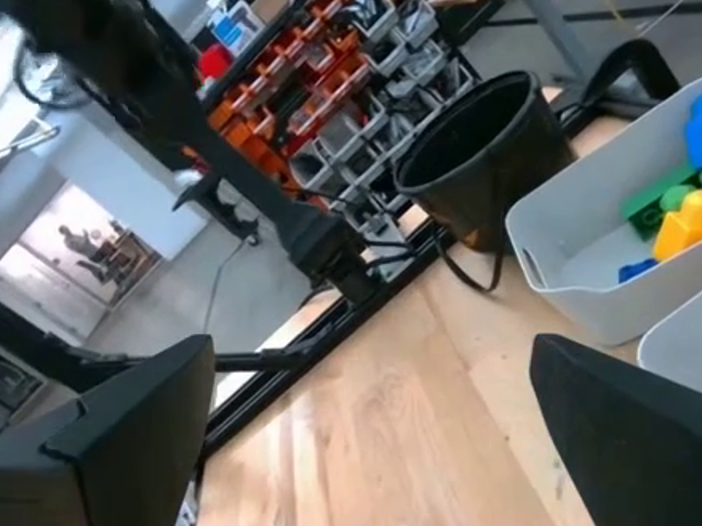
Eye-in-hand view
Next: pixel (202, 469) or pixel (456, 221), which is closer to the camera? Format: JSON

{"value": "pixel (456, 221)"}

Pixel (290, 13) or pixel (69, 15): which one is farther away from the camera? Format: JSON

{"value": "pixel (290, 13)"}

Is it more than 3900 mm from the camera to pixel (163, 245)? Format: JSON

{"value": true}

